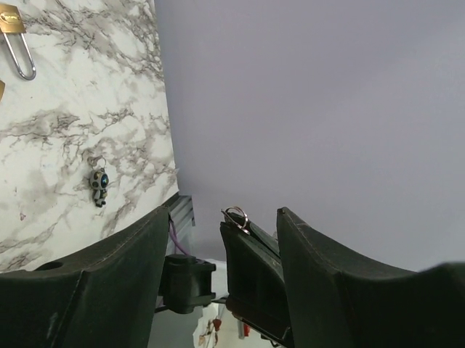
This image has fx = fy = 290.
**Question:** where's the brass padlock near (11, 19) relative to the fingertips? xyz in inches, axes x right, y up, z backward
**Answer:** (-8.9, 7.2, -5.7)

**Question:** Relative to the point where the closed fingertips meet, find the position of the small dark charm along the camera axes x right, y up, z backward. Give the answer in inches.
**Answer:** (-7.4, 0.7, -10.2)

